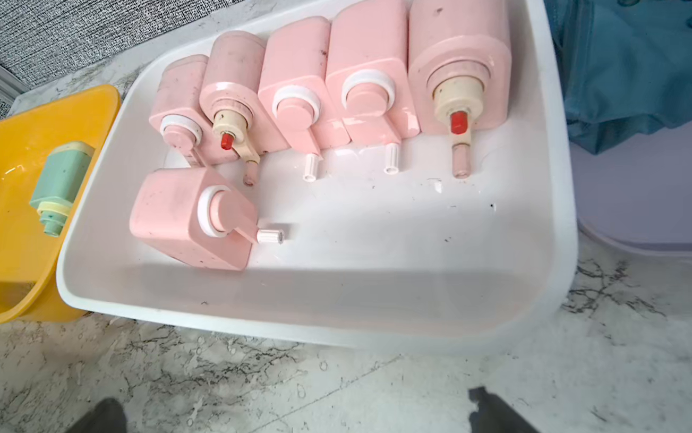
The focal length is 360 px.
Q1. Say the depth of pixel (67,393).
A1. Somewhere near 30.2 cm.

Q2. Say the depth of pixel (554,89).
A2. Somewhere near 19.5 cm.

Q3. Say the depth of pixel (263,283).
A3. Somewhere near 28.1 cm.

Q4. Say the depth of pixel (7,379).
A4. Somewhere near 33.6 cm.

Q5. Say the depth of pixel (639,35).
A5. Somewhere near 23.5 cm.

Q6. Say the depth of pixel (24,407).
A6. Somewhere near 31.2 cm.

